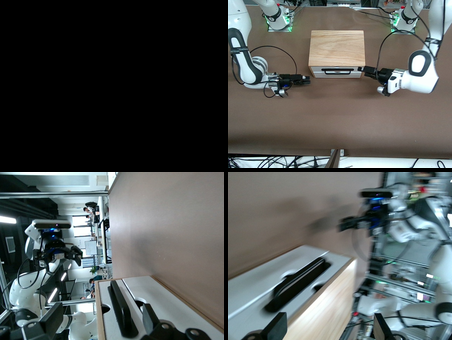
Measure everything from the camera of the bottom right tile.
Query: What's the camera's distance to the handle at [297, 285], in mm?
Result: 304 mm
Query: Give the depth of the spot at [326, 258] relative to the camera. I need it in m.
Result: 0.43 m
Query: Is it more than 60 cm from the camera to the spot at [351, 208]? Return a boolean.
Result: true
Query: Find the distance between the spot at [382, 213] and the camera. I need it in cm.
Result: 53 cm
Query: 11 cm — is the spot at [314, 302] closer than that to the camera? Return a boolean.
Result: false
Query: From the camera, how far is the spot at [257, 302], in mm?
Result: 266 mm
